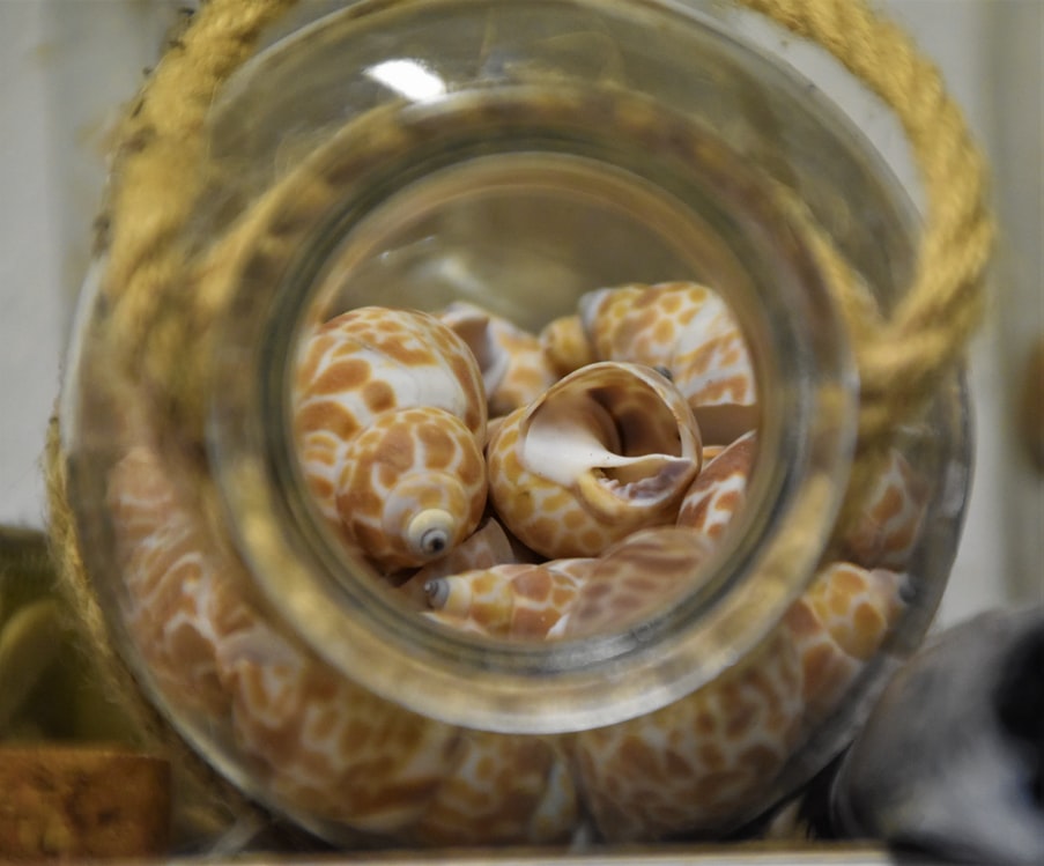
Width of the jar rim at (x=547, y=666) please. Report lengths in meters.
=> approximately 0.084 meters
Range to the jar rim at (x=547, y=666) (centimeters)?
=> approximately 19.7 centimeters
